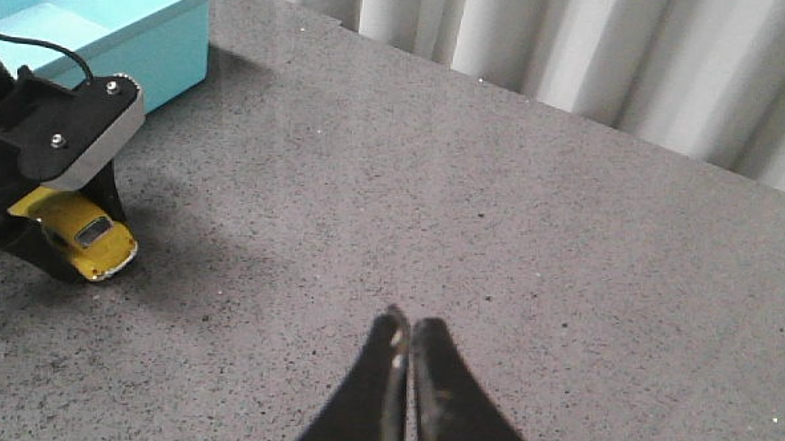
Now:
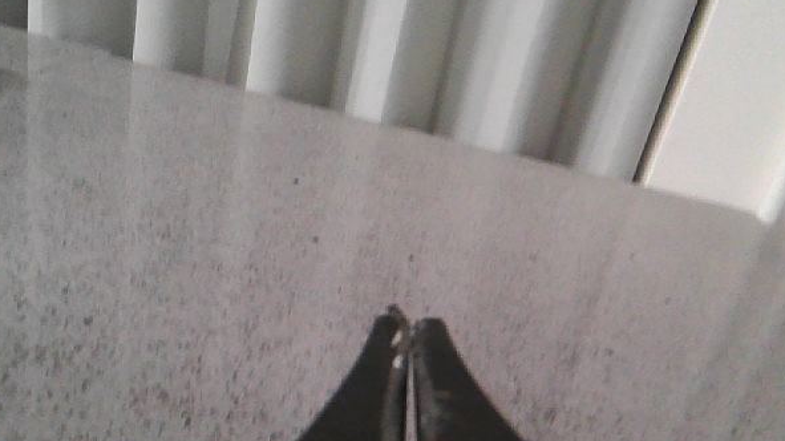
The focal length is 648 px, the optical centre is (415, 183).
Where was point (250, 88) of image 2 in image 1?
[454, 68]
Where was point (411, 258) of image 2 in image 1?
[561, 325]
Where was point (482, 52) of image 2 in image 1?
[684, 61]
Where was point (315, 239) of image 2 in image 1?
[485, 297]
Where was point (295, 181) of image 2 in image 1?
[478, 216]
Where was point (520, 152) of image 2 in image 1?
[708, 159]
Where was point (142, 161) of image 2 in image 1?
[361, 192]
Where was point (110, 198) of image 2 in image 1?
[338, 243]
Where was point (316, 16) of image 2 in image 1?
[520, 12]
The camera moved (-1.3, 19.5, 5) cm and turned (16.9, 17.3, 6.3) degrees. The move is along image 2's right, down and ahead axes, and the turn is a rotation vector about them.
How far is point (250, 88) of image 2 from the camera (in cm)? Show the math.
Same point in image 1: (454, 68)
Lens distortion: small
Without the rotation = (454, 68) rotated by (-16.9, -17.3, -6.3) degrees = (252, 269)
Parallax in y = 269 - 88 = 181 px
Pixels from centre = 269 - 183 = 86 px
Depth = (focal length × move down - pixels from centre × move ahead) / parallax = (648 × 19.5 - 86 × 5) / 181 = (12636 - 430) / 181 = 12206 / 181 = 67.4 cm
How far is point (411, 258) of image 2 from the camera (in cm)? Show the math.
Same point in image 1: (561, 325)
Lens distortion: small
Without the rotation = (561, 325) rotated by (-16.9, -17.3, -6.3) degrees = (394, 532)
Parallax in y = 532 - 258 = 274 px
Pixels from centre = 532 - 183 = 349 px
Depth = (focal length × move down - pixels from centre × move ahead) / parallax = (648 × 19.5 - 349 × 5) / 274 = (12636 - 1745) / 274 = 10891 / 274 = 39.7 cm
